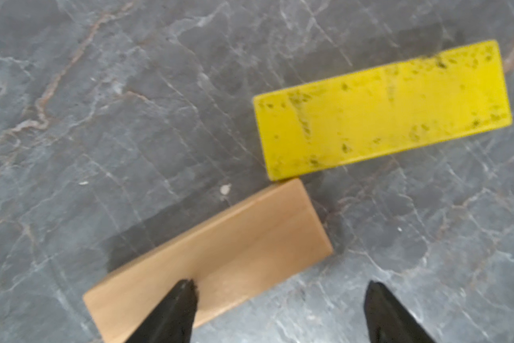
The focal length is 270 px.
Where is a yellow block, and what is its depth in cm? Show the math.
Position in the image: (385, 109)
Endpoints: (261, 139), (504, 81)
Span in the image = √((504 − 261)² + (139 − 81)²) = 250 px
Physical span ≈ 8.9 cm
Distance = focal length × physical span ÷ span in the image = 270 × 8.9 ÷ 250 = 9.6 cm
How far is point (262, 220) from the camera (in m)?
0.097
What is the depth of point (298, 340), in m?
0.113
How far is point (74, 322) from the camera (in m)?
0.112
